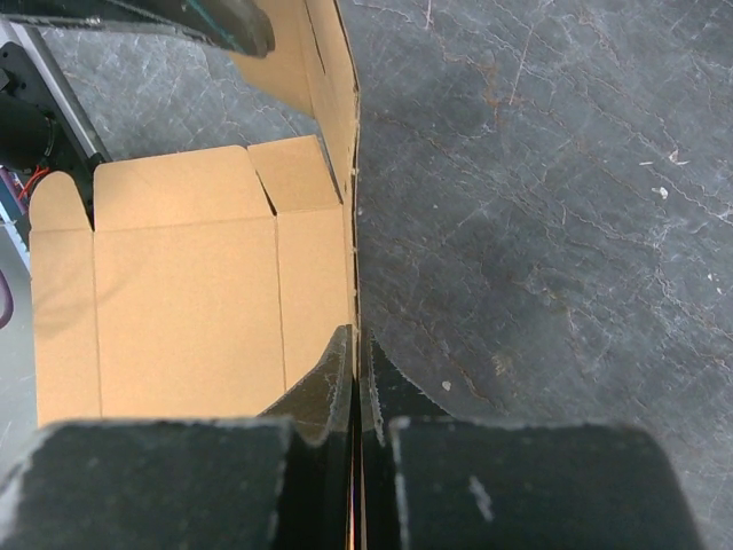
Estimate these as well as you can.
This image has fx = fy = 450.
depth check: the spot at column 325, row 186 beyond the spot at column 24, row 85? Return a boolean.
false

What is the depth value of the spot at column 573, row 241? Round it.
32 cm

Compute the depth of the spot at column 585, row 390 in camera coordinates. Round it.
32 cm

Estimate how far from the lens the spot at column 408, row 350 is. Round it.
35 cm

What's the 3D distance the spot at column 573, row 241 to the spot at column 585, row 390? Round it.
11 cm

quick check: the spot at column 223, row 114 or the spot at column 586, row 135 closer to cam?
the spot at column 586, row 135

